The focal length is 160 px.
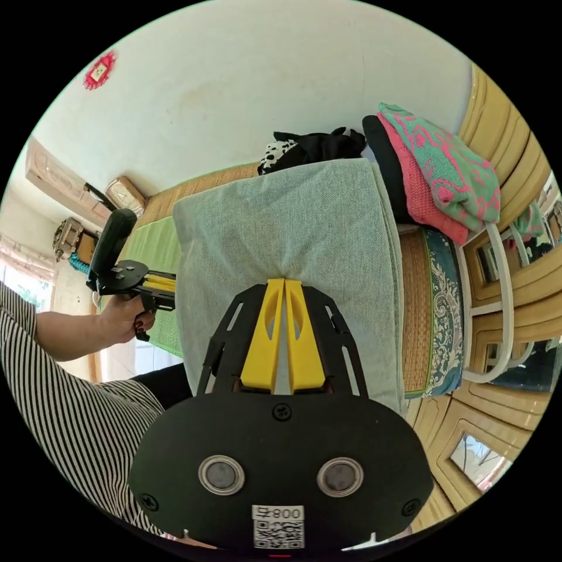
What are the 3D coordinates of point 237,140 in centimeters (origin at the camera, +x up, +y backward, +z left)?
(71.0, -60.1, 22.6)

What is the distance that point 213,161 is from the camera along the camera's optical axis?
2.380 feet

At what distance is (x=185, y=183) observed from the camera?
0.85 meters

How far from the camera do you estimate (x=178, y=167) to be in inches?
28.71

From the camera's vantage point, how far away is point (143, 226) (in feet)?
3.00

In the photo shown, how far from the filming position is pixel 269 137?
0.59 meters

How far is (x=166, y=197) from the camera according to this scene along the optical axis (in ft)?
2.91

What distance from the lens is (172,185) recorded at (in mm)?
882

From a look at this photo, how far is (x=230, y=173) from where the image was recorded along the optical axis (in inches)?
30.13

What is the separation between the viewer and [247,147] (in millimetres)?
649

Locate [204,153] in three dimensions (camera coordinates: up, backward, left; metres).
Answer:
(0.717, -0.657, 0.434)
